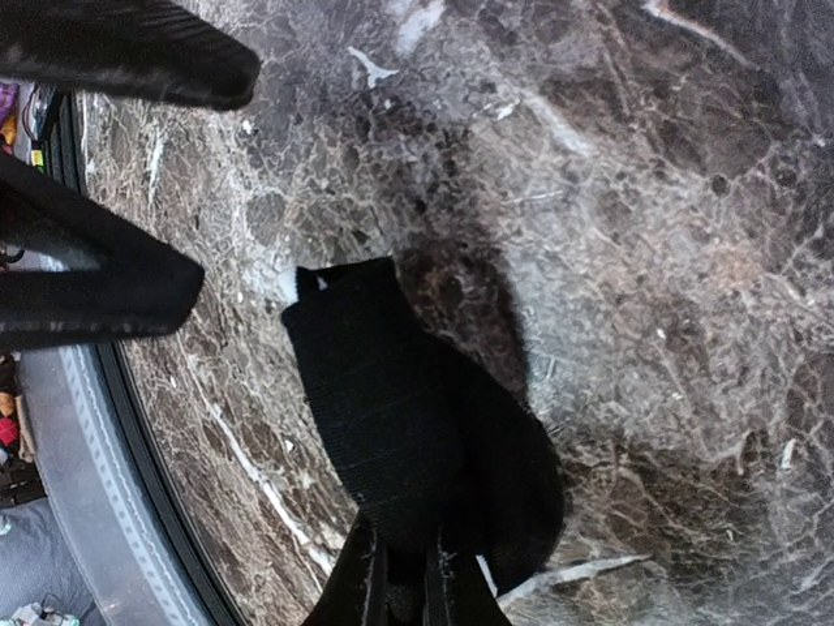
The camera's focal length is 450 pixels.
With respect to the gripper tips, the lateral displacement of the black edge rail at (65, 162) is 9.2 inches left.
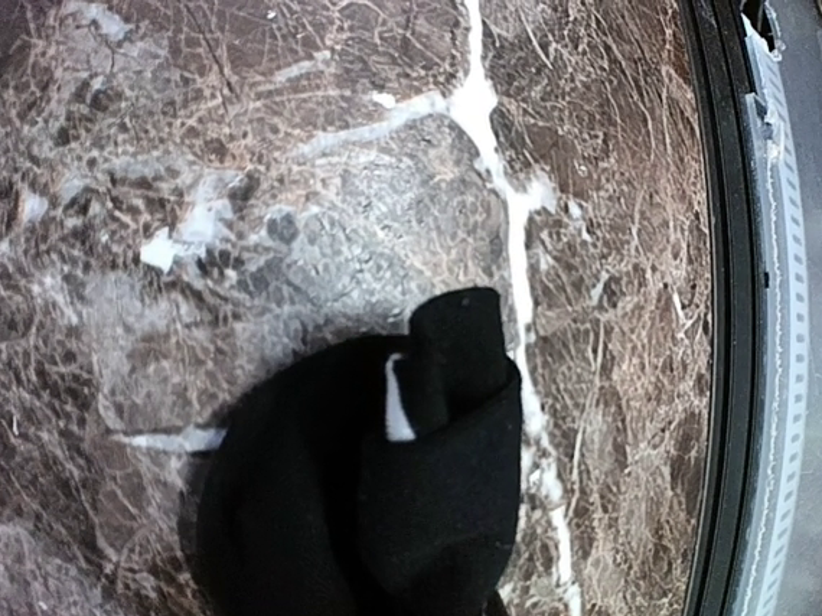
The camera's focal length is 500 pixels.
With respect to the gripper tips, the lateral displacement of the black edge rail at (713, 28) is 5.2 inches right.
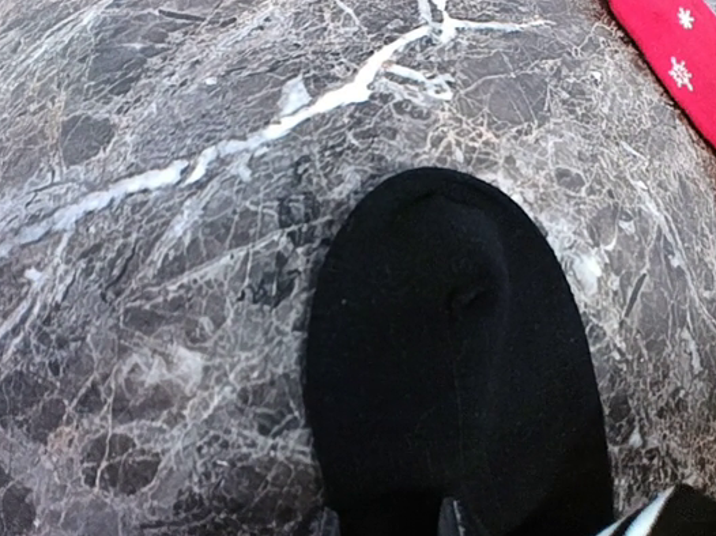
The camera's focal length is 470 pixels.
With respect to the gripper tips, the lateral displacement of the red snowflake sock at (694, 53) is 5.4 inches right.
